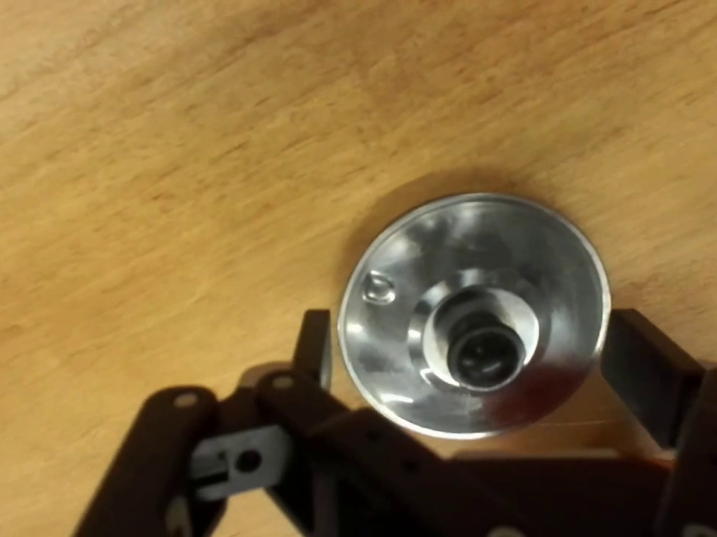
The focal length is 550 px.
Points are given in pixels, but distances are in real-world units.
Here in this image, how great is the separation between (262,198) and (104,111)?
5.2 cm

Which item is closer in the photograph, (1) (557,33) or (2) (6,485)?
(1) (557,33)

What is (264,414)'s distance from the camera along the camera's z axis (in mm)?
112

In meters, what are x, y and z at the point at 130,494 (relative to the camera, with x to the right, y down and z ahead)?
(-0.035, 0.034, 0.084)

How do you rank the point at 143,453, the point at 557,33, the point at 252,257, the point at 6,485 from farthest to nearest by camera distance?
the point at 6,485 > the point at 252,257 > the point at 557,33 > the point at 143,453

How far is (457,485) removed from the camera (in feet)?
0.25

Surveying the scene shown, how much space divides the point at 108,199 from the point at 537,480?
15.0cm

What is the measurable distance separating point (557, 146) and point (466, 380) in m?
0.08

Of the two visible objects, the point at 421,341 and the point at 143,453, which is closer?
the point at 143,453

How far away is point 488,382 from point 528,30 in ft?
0.35

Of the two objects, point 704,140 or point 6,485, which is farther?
point 6,485

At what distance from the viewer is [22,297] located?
18.8 cm

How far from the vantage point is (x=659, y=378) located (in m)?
0.13

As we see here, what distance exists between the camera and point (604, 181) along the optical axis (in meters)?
0.17

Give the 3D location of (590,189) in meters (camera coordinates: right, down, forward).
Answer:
(0.075, -0.026, 0.175)

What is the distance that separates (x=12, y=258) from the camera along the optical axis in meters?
0.18

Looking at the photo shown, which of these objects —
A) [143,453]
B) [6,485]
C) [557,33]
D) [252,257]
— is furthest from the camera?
[6,485]

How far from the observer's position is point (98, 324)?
0.19m

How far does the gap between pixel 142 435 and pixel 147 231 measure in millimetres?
97

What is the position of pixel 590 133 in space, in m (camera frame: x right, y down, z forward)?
(0.072, -0.042, 0.169)

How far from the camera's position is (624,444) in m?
0.21

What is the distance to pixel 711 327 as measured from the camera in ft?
0.63

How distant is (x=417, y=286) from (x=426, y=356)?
0.080ft
